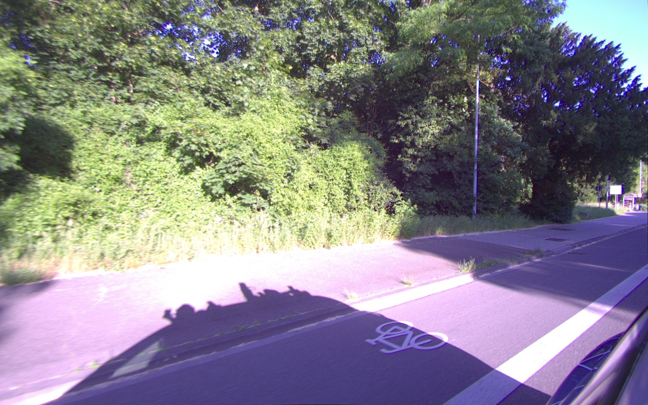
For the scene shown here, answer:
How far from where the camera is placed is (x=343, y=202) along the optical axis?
12.0 meters

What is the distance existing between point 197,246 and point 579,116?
18.4 meters

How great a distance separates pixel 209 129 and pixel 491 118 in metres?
13.0

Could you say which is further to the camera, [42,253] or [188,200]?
[188,200]

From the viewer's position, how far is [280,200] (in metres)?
9.97

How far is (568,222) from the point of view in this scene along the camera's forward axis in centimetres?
1981

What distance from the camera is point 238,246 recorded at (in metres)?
7.63

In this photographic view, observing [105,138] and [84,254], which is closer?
[84,254]

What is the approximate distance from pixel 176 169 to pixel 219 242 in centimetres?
376

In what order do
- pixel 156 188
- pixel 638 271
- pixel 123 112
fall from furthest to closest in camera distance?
pixel 123 112 → pixel 156 188 → pixel 638 271

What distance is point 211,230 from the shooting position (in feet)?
25.5

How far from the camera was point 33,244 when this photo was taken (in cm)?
549

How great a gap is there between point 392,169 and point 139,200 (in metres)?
11.6

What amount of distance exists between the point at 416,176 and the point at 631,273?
28.7 feet

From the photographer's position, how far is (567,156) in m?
23.5

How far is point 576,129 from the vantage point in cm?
1610

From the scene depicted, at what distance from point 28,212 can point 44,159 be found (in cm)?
322

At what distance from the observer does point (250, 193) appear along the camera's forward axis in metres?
9.35

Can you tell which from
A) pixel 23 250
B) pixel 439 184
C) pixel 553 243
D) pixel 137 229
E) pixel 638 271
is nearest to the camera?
pixel 23 250

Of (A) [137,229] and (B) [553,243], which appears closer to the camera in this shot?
(A) [137,229]

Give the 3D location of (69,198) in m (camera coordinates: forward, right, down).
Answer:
(6.70, -5.01, 0.00)

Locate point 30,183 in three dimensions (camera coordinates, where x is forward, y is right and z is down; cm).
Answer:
(673, -582, -29)

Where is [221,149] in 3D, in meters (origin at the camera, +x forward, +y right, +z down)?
(9.71, -2.84, -1.36)
